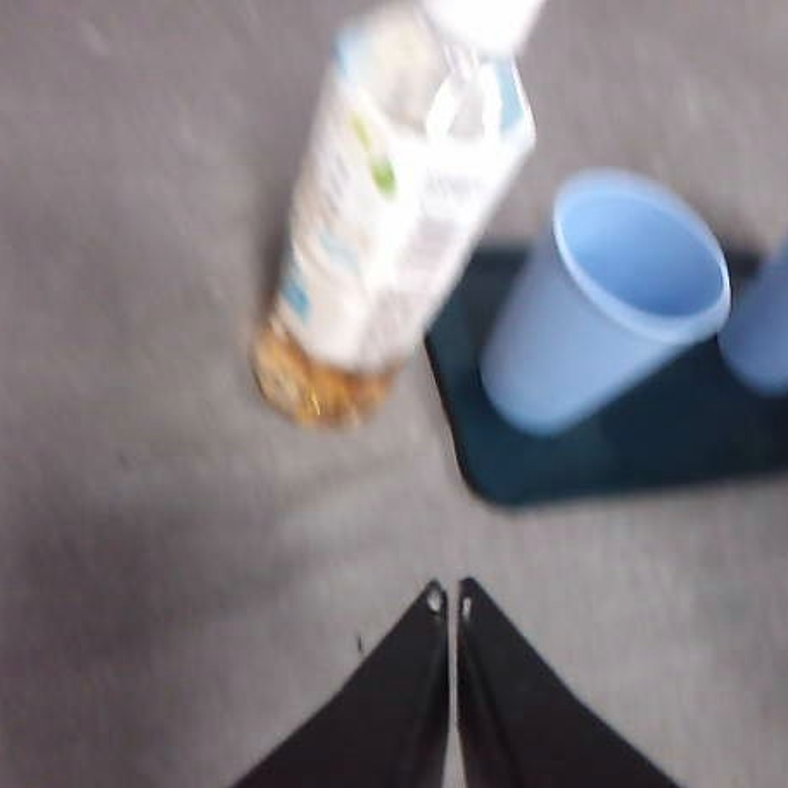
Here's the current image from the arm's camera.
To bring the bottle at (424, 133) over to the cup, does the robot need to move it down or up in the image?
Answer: down
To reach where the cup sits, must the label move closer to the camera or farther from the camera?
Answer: farther
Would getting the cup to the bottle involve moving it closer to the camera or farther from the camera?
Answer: closer
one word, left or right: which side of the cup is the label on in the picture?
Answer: left
